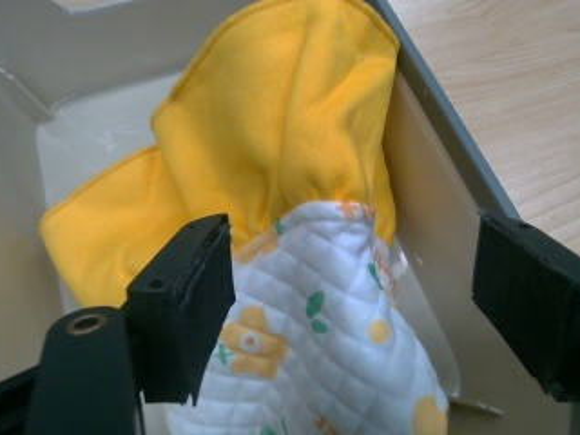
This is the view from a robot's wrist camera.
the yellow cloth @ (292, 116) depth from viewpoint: 127 mm
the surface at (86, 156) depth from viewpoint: 236 mm
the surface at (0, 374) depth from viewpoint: 152 mm
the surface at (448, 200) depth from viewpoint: 152 mm
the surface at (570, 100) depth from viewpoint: 250 mm
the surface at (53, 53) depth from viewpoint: 217 mm
